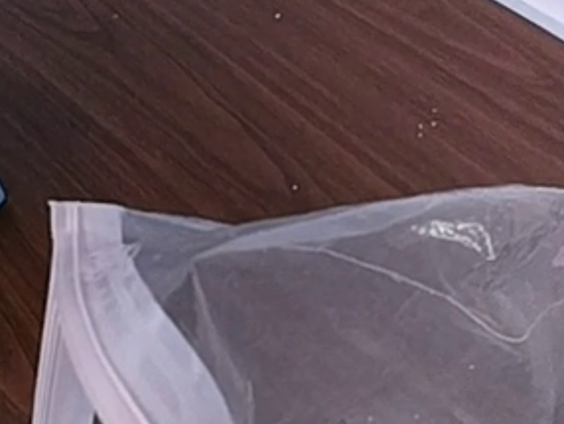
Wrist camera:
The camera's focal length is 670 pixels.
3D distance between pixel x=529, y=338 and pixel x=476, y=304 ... 3.3 centimeters.
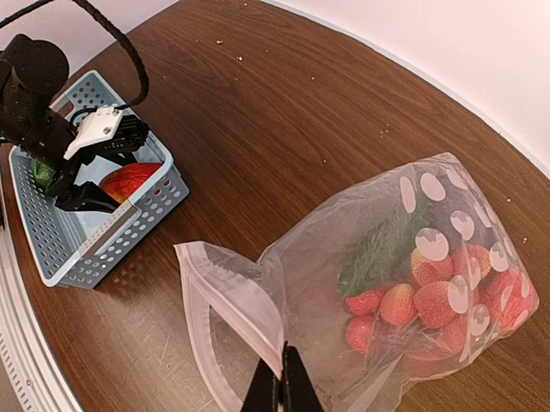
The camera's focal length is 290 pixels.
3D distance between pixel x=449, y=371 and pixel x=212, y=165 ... 38.2 centimeters.
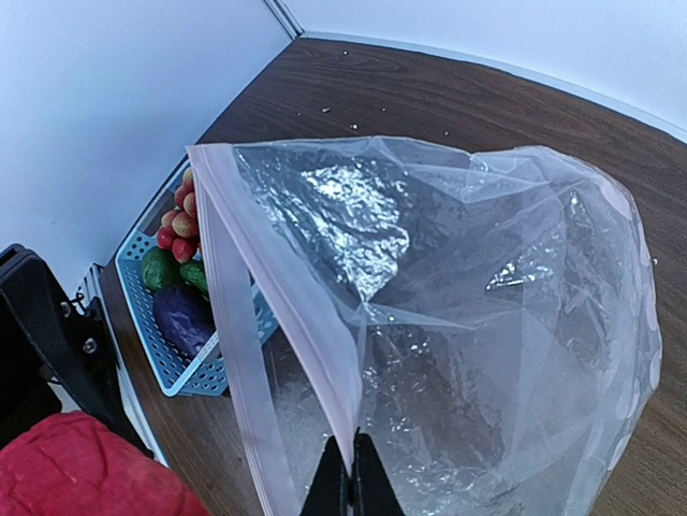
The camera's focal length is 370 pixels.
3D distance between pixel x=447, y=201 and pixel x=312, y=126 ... 29.6 centimeters.
